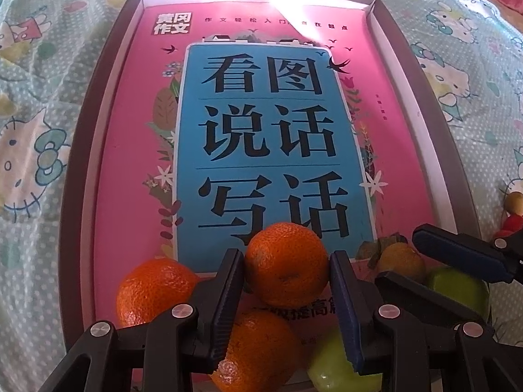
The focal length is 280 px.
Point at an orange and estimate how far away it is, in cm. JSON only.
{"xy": [286, 274], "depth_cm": 10.8}
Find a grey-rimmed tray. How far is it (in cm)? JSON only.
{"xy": [80, 165], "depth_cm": 11.7}
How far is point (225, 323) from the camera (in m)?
0.08
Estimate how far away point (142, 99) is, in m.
0.16
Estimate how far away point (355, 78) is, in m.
0.20
